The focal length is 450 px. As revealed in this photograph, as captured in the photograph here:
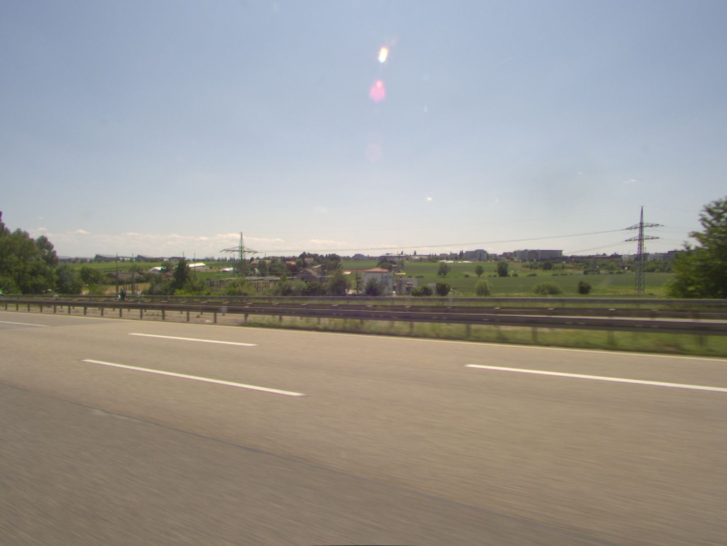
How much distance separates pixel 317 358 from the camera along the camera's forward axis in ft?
32.1

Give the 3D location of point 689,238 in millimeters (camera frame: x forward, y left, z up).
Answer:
(27527, -20016, 2033)

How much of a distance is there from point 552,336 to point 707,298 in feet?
66.4

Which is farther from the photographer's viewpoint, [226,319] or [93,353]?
[226,319]

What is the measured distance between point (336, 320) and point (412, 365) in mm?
8062

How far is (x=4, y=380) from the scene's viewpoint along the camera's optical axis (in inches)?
283

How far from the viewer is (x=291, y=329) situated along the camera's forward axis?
1700cm

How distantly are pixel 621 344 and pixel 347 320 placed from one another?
887cm

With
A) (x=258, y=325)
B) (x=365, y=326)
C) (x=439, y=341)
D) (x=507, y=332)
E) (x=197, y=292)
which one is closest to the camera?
(x=439, y=341)

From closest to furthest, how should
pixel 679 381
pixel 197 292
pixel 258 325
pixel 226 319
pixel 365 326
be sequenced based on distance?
pixel 679 381, pixel 365 326, pixel 258 325, pixel 226 319, pixel 197 292

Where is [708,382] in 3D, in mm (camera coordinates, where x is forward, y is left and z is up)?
(7524, -5810, -1773)

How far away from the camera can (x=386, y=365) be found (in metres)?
9.00

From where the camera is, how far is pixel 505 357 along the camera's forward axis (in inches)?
404

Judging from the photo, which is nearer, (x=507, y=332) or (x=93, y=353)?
(x=93, y=353)

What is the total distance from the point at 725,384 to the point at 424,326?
8775mm

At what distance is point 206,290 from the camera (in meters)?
50.0

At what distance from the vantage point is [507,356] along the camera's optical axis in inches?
412

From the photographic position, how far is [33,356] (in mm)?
9660

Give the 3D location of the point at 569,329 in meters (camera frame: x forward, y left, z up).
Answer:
(12.34, -5.69, -1.50)

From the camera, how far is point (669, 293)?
29.9 metres

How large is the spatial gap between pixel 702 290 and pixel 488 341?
2196cm

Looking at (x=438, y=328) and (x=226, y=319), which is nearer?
(x=438, y=328)

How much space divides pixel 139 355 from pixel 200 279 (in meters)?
42.2
